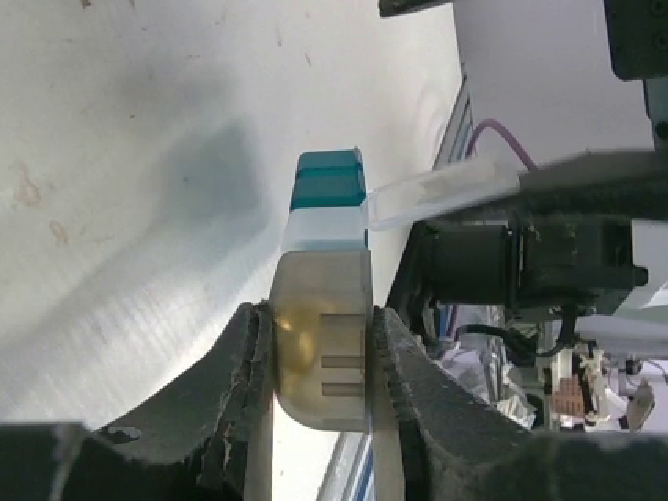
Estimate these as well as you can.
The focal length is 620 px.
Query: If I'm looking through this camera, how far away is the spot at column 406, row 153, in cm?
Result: about 44.4cm
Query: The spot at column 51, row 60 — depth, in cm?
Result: about 14.4cm
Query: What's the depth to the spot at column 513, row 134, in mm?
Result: about 739mm
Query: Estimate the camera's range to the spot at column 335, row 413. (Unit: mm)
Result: about 135mm
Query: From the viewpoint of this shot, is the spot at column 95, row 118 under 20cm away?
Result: yep
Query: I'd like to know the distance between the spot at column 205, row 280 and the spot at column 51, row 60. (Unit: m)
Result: about 0.085m
